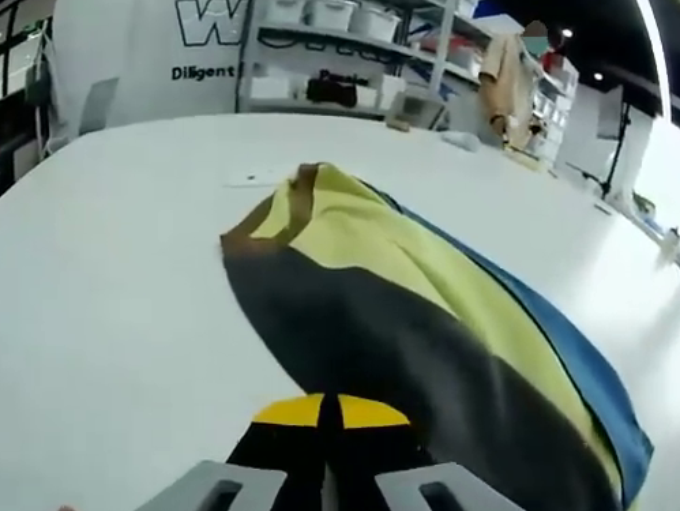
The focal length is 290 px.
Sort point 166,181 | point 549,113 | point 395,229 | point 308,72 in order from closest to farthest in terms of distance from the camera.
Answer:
point 395,229 < point 166,181 < point 308,72 < point 549,113

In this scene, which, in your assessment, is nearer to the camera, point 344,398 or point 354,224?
point 344,398

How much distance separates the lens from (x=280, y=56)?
1981mm

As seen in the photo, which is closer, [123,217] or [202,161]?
[123,217]

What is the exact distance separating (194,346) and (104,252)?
0.428 ft

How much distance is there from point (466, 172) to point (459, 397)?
54.3 centimetres

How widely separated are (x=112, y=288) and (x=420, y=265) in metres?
0.203

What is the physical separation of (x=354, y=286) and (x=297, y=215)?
0.105 meters

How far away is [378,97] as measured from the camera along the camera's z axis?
80.88 inches

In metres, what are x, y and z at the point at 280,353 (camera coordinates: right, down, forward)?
(-0.030, 0.049, 0.136)

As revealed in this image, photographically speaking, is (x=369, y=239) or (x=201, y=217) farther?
(x=201, y=217)

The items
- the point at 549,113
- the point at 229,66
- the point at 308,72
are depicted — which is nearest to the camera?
the point at 229,66

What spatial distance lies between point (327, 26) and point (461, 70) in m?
1.289

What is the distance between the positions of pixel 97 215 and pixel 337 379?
0.279 meters

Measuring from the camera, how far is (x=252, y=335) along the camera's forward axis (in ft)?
0.469

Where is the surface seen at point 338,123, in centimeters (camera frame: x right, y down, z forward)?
(-0.2, -37.8, 76.8)

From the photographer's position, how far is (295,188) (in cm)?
26.3

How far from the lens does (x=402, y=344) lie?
4.96 inches

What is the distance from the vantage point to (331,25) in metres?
1.494

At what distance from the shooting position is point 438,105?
1.636 meters

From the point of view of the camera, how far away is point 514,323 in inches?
5.62

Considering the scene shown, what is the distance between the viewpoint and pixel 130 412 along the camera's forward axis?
9.0 cm

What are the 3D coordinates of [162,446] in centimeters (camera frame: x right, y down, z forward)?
(-7.3, 7.8, 8.4)
